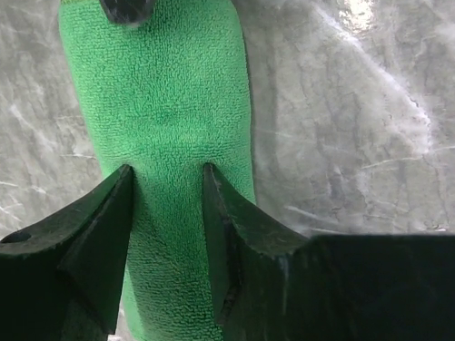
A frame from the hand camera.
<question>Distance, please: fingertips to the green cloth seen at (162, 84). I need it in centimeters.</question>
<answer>Looks like 3.9 centimeters.</answer>
